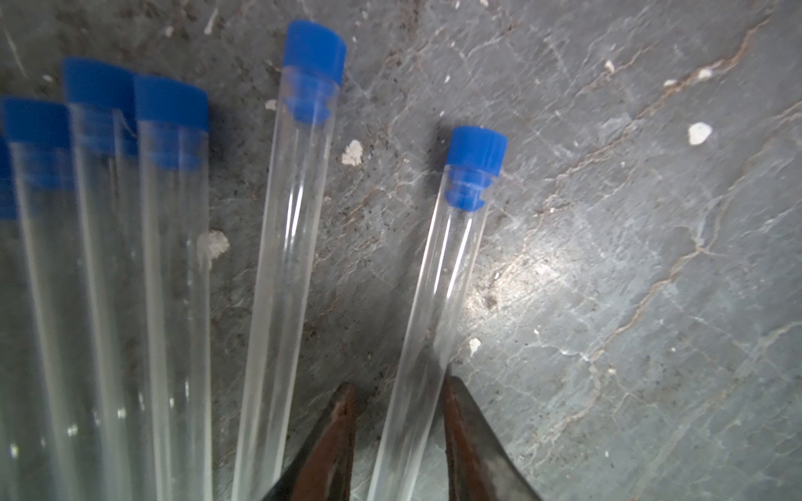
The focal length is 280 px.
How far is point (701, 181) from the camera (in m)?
0.09
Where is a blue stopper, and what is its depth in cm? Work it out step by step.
Position in the image: (477, 147)
Edge pixels: (446, 162), (497, 175)
Span in pixels = √((497 − 446)² + (175 − 162)²) = 53 px
Actual span ≈ 1.5 cm
Depth = focal length × actual span ÷ span in pixels = 280 × 1.5 ÷ 53 = 7.9 cm
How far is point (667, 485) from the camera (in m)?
0.11
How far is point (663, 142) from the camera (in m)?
0.09
